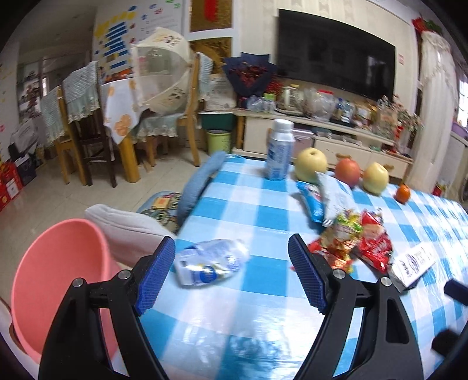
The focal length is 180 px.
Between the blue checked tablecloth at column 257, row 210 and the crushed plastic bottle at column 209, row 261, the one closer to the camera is the crushed plastic bottle.
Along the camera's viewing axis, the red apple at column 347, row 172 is three hundred fifty-eight millimetres out.
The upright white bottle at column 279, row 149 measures fifty-five millimetres across.
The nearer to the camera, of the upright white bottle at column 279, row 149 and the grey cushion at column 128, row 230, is the grey cushion.
